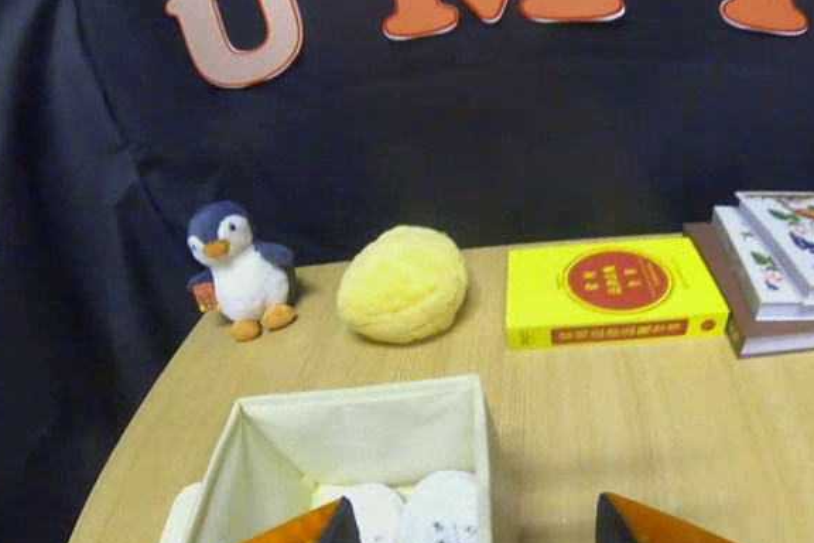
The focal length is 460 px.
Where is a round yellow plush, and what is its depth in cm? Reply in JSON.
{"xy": [403, 283], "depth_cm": 53.0}
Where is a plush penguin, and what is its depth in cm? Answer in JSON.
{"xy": [242, 270], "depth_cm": 61.4}
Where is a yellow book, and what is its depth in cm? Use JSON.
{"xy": [612, 290], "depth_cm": 54.8}
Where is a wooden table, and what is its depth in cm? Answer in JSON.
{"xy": [753, 456], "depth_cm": 36.3}
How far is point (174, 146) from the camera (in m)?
0.796
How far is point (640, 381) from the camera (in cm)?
47.0
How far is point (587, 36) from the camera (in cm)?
55.5
